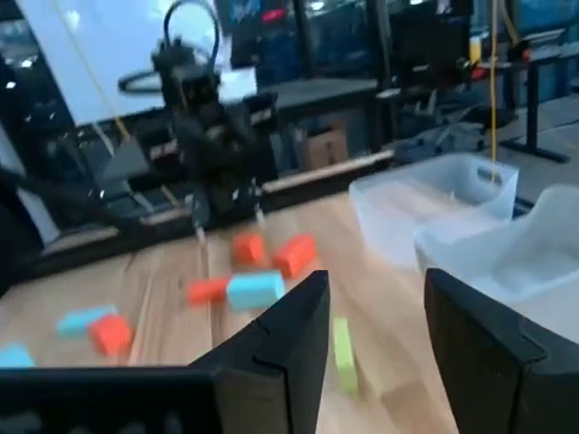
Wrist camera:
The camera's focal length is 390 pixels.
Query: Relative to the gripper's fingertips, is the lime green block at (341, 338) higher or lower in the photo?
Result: lower
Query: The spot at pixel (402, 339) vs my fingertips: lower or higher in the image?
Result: lower
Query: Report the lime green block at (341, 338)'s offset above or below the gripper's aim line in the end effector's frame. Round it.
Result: down by 0.17 m
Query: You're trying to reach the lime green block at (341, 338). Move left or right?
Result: left
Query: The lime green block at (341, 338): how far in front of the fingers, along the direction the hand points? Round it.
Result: about 0.20 m
